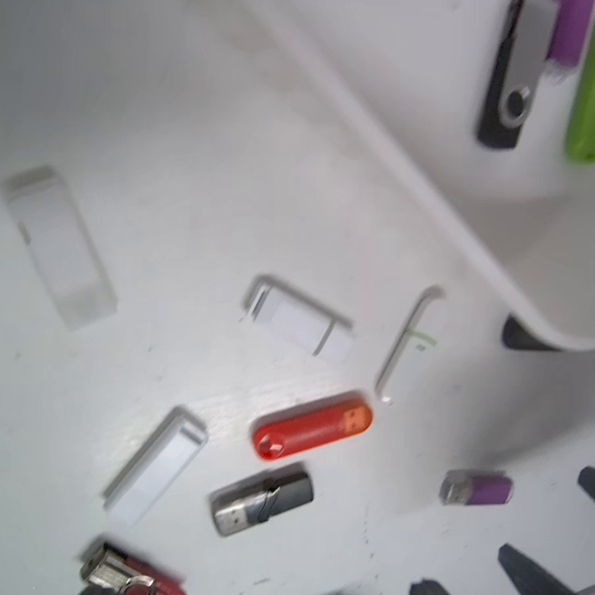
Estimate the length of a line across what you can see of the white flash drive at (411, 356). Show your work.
Actual size ≈ 5.9 cm
Edges: (387, 403), (443, 294)
Apparent size = √((443 - 387)² + (403 - 294)²) = 123 px
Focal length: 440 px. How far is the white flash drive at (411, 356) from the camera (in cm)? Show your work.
Distance from the camera = focal length × actual size / apparent size = 440 × 5.9 / 123 = 21.1 cm
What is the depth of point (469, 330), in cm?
23.6
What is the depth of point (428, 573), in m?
0.29
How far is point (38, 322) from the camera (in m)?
0.18
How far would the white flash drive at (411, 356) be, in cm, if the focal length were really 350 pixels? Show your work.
Distance from the camera = focal length × actual size / apparent size = 350 × 5.9 / 123 = 16.8 cm
